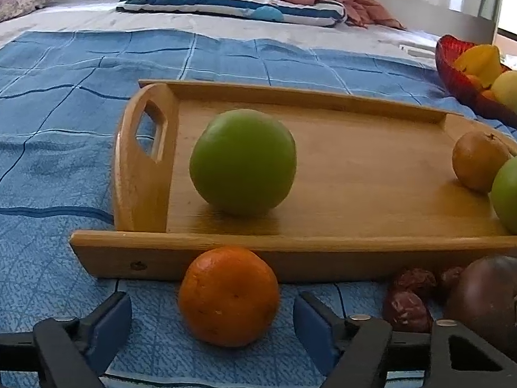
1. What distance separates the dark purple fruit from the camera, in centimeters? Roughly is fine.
Somewhere near 13 cm.
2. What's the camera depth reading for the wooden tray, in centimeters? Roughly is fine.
It's 27 cm away.
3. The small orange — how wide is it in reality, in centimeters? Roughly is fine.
That'd be about 4 cm.
